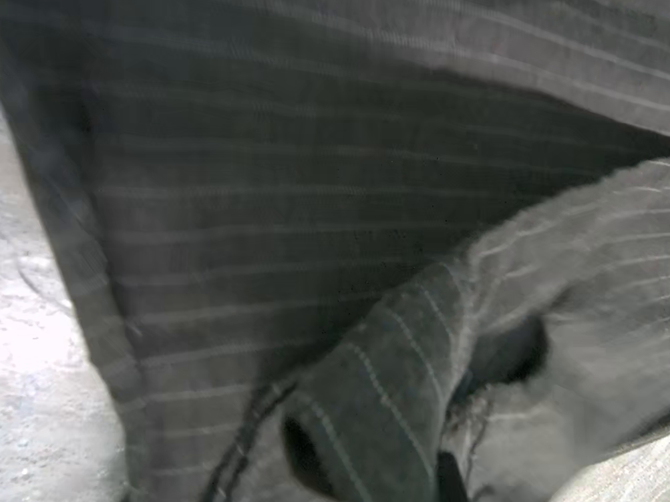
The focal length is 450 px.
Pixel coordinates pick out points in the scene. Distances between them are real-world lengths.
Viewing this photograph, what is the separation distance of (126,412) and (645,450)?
0.35 m

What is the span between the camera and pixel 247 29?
114mm

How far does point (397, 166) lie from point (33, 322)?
4.21 inches

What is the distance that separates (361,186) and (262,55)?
0.04m

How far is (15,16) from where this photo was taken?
0.357 feet

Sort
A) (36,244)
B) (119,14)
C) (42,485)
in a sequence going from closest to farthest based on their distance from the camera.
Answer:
1. (119,14)
2. (36,244)
3. (42,485)

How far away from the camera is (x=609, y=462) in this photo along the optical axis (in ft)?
0.98

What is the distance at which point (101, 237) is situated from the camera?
131 millimetres

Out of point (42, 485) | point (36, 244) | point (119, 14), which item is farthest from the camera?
point (42, 485)

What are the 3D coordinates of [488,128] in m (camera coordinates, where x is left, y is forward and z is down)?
(-0.052, 0.142, -0.038)

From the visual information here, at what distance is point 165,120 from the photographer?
0.12m

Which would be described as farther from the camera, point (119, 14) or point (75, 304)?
point (75, 304)

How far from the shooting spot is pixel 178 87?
4.65 inches

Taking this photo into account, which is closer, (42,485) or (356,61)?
(356,61)

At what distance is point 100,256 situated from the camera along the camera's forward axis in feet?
0.44

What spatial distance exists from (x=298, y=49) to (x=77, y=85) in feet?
0.17

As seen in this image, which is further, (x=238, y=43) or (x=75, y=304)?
(x=75, y=304)

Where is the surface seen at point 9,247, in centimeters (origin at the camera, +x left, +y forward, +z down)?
(7.9, 12.9, -0.2)

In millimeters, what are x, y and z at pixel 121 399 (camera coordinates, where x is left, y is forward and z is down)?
(62, 154, 41)

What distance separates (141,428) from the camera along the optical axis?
0.16m

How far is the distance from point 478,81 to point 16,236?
0.432 ft

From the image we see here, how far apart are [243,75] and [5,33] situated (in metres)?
0.05

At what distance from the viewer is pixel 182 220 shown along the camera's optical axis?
0.13 m
